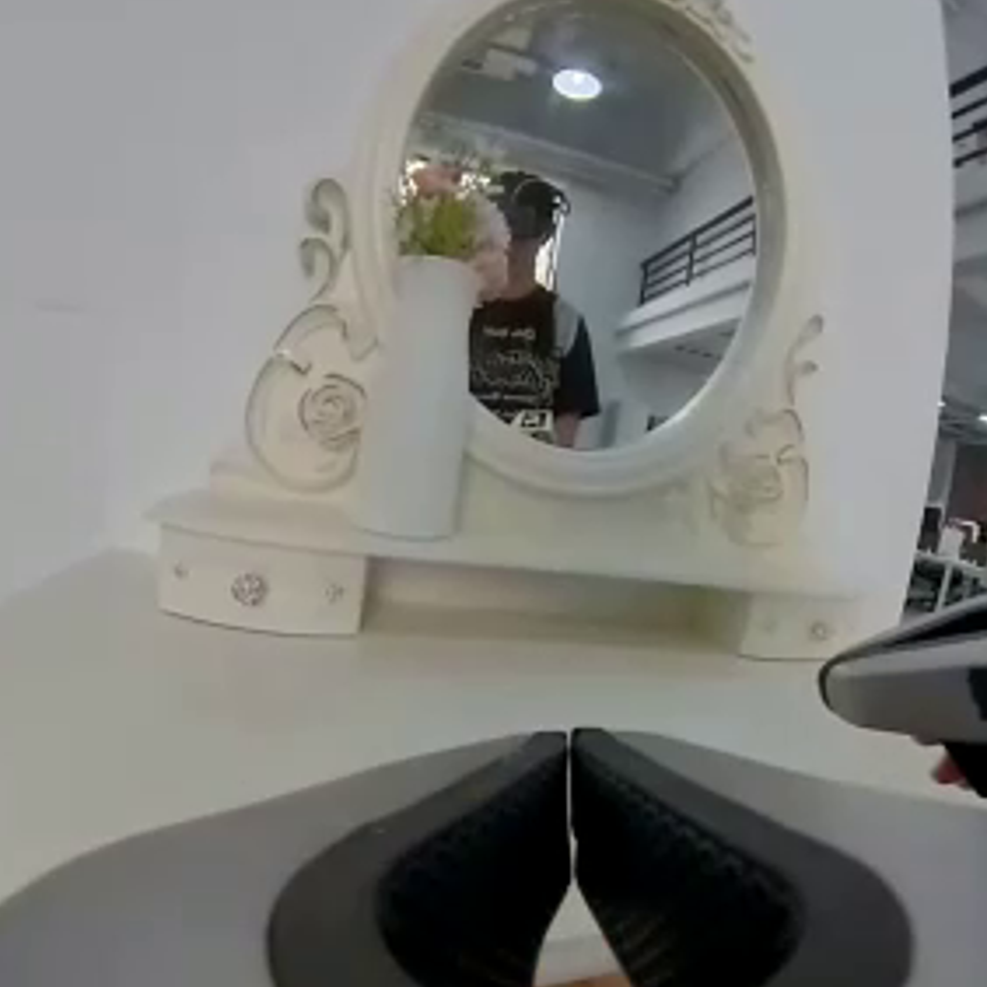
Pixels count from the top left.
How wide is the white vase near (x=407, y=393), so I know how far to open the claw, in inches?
3.4 in
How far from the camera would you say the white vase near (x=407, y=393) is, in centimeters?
42.7 cm
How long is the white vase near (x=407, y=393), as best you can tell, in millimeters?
235 mm
